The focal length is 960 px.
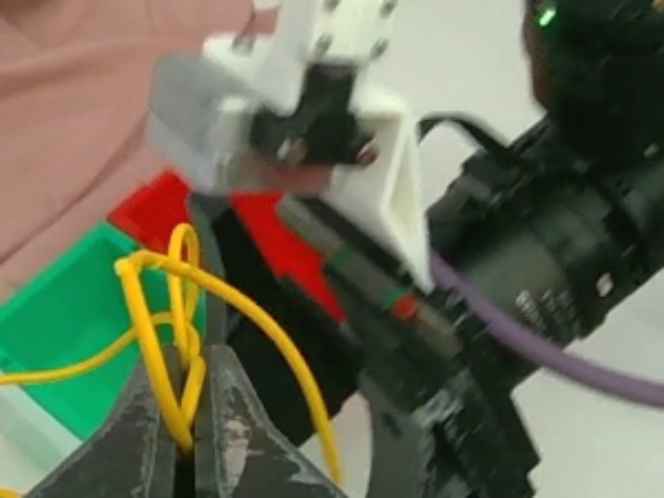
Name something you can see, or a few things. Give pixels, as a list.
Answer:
- yellow cable (122, 344)

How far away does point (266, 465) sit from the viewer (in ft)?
0.31

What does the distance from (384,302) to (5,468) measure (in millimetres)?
434

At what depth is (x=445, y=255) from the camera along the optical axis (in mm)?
268

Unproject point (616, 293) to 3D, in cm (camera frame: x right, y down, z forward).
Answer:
(7.8, 1.2, 27.9)

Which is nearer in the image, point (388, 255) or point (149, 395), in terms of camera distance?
point (149, 395)

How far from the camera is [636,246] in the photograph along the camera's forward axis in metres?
0.28

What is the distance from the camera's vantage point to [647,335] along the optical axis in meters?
0.68

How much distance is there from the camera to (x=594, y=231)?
0.27 meters

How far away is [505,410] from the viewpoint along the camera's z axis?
0.804 feet

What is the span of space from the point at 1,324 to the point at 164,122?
14.77 inches

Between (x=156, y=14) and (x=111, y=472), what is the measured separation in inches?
31.46

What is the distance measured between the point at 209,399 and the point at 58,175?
63.9 centimetres

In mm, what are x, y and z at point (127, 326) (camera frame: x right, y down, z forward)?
(-146, 55, 662)

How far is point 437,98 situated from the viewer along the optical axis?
2.655 feet

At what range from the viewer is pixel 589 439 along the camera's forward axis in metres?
0.62
